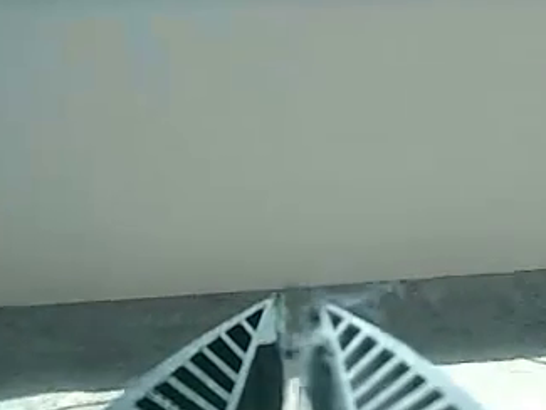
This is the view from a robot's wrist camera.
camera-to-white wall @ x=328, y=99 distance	49.5cm
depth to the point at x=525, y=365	44.3cm
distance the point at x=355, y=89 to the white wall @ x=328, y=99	1.9cm
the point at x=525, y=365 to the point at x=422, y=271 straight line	11.9cm
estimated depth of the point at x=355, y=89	49.3cm
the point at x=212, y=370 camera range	11.5cm
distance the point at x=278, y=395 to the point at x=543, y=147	43.9cm
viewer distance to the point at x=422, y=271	54.5cm
